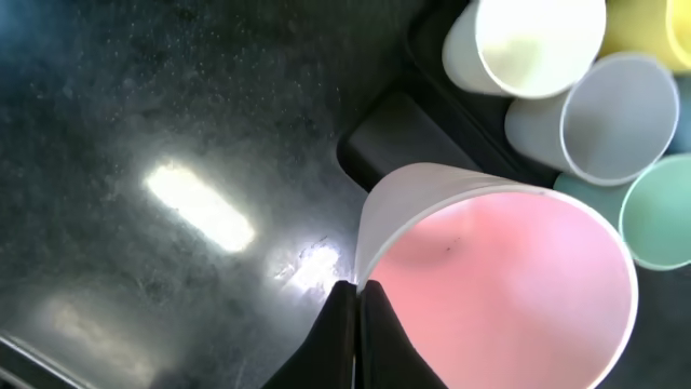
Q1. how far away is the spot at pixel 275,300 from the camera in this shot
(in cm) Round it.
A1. Around 30 cm.

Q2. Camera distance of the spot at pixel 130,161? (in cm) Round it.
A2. 27 cm.

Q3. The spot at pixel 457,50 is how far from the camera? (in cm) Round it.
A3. Somewhere near 23 cm.

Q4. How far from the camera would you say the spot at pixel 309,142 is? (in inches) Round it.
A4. It's about 11 in away.

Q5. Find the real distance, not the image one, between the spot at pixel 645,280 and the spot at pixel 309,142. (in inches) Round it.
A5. 14 in

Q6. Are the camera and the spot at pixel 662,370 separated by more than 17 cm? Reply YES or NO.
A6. YES

